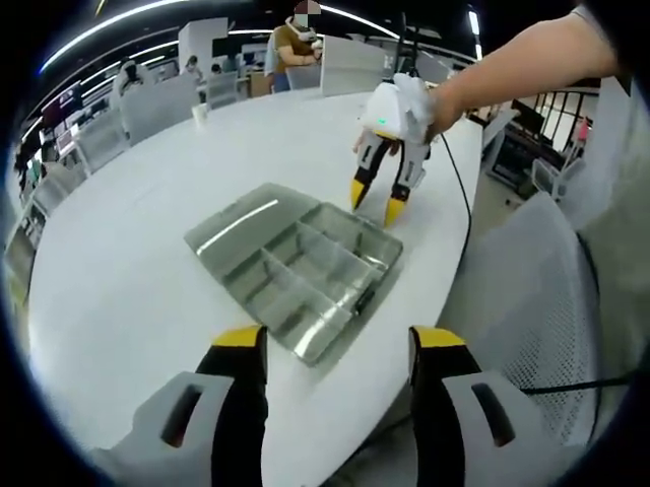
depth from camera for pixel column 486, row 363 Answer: 14.5 centimeters
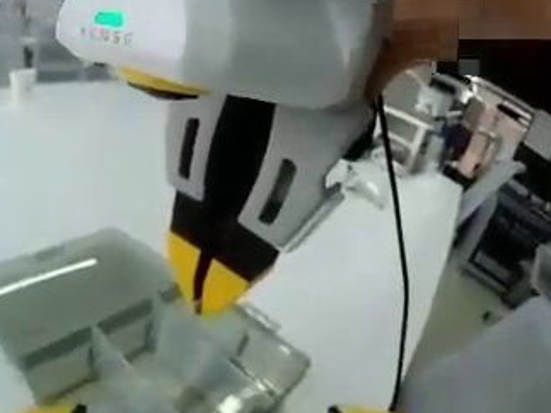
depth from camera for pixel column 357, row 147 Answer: 13.1 centimeters
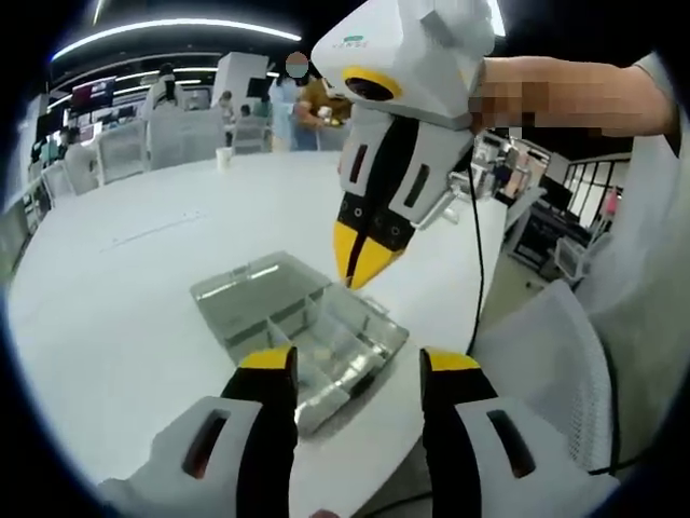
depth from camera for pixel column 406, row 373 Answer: 24.3 centimeters
